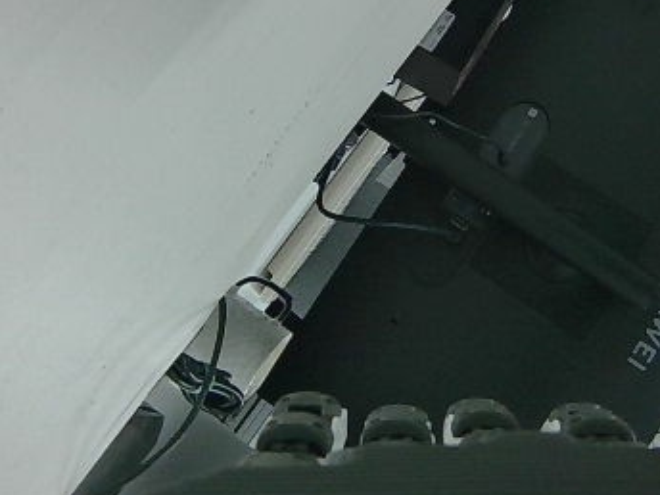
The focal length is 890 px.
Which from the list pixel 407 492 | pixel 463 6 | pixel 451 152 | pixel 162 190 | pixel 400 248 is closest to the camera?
pixel 407 492

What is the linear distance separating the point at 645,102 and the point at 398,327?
304 millimetres

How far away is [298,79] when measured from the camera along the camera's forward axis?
1.437 feet

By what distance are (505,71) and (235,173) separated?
1.442 feet

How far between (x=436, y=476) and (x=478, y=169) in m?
0.634

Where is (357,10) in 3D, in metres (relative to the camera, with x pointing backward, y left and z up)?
(-0.450, -0.014, 0.122)

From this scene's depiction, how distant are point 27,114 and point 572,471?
197 millimetres

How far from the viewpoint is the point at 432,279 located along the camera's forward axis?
805 mm

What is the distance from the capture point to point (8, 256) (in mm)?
296

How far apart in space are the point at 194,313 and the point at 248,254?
0.174 feet

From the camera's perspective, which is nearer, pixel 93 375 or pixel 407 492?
pixel 407 492

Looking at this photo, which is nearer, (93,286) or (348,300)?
(93,286)

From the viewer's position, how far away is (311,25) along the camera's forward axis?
40.3 cm

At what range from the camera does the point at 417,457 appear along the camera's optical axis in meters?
0.102

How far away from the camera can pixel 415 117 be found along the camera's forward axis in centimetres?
71.7

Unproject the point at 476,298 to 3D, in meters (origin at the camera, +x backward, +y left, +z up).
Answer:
(-0.795, -0.132, -0.046)

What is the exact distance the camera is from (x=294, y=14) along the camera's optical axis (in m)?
0.377

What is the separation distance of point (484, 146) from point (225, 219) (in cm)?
38.3

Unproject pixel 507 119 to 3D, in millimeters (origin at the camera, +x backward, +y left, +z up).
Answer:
(-803, -163, 117)

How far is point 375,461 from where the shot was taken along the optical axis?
10.1 centimetres

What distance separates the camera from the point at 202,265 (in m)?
0.503

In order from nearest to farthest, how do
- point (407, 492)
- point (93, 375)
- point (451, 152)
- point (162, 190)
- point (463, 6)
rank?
point (407, 492)
point (162, 190)
point (93, 375)
point (451, 152)
point (463, 6)

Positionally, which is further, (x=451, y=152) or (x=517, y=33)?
(x=517, y=33)
